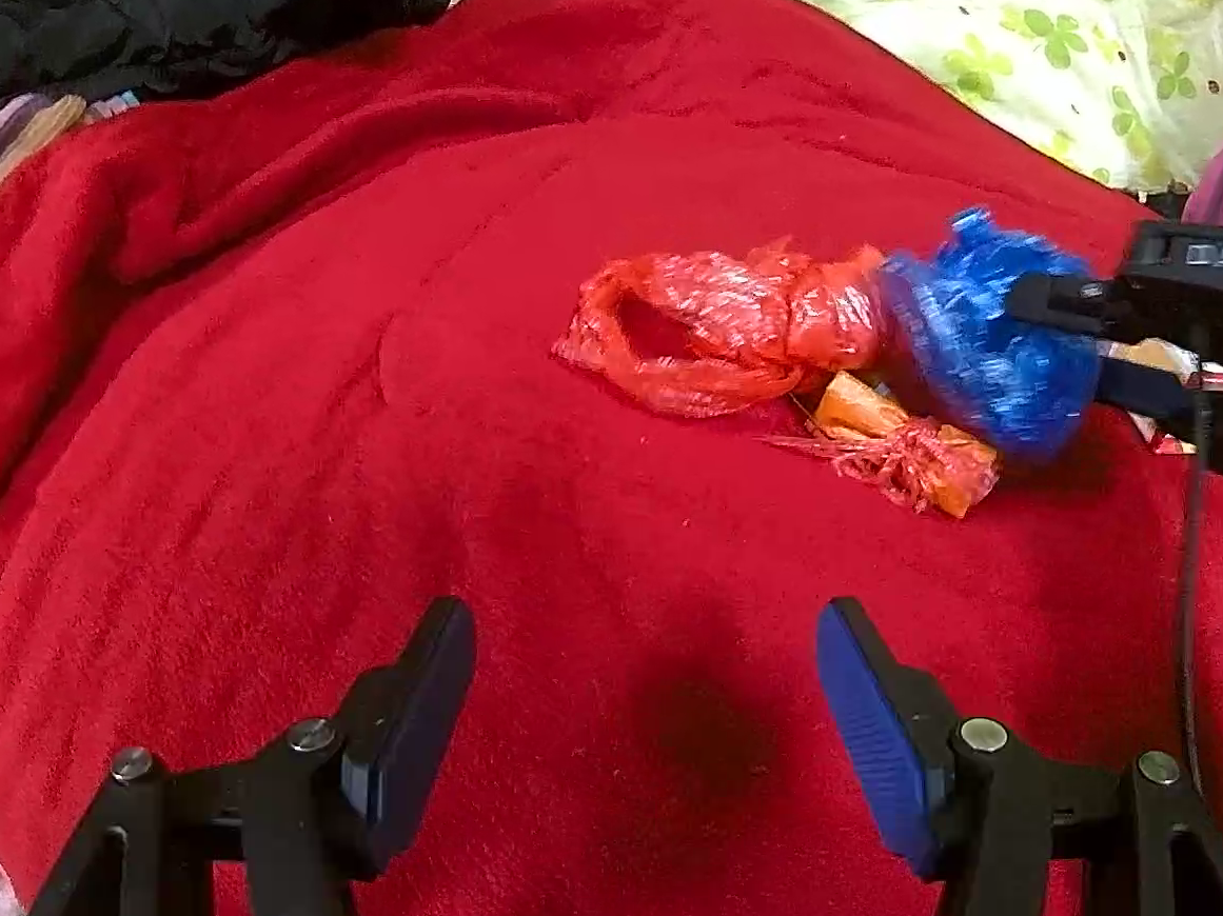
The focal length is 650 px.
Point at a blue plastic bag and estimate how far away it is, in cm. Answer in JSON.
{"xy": [1013, 381], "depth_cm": 19.2}
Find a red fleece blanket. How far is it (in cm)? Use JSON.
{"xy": [230, 391], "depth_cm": 21.5}
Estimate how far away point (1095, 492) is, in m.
0.217
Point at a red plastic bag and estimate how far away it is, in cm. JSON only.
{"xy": [768, 320], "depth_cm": 21.0}
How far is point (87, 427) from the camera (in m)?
0.197
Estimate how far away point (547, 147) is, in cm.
38.0
